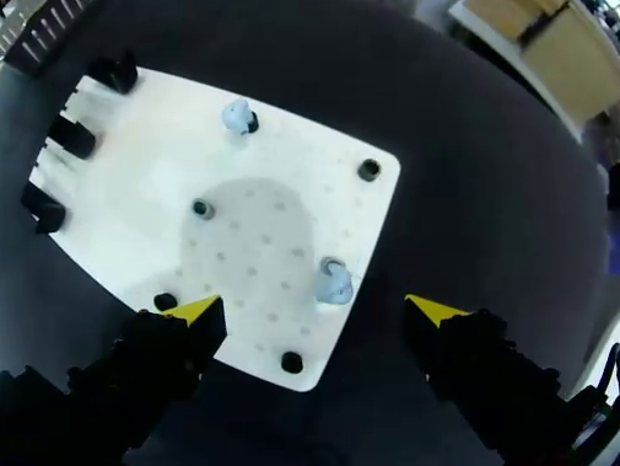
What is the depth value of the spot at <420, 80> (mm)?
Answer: ~174 mm.
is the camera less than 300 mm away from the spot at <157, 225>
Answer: Yes.
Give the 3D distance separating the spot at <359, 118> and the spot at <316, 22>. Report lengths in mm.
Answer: ~109 mm.
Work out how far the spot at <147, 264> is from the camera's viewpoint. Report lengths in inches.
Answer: ~5.4 in.
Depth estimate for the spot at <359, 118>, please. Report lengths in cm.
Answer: ~16.5 cm.
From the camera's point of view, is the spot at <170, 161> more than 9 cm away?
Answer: Yes.
